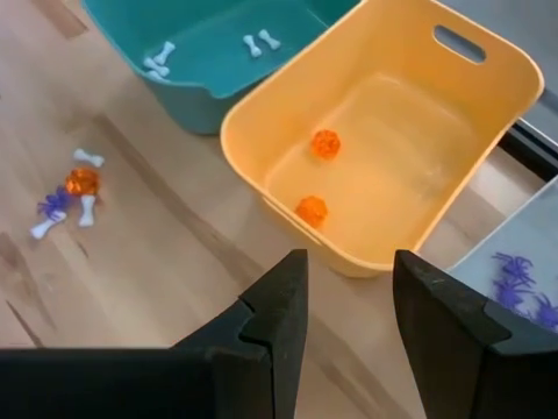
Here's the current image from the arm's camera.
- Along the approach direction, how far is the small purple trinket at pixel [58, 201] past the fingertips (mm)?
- Still 172 millimeters.
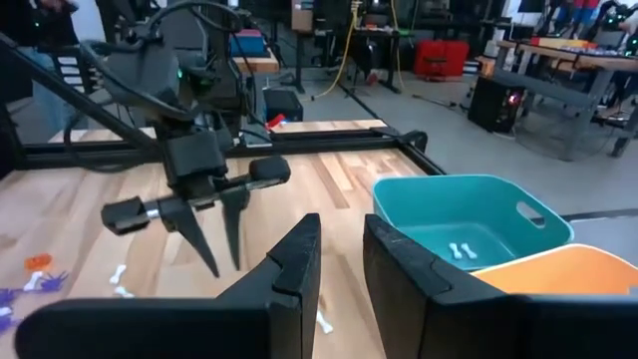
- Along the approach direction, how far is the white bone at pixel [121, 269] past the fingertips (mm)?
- Still 213 millimeters.
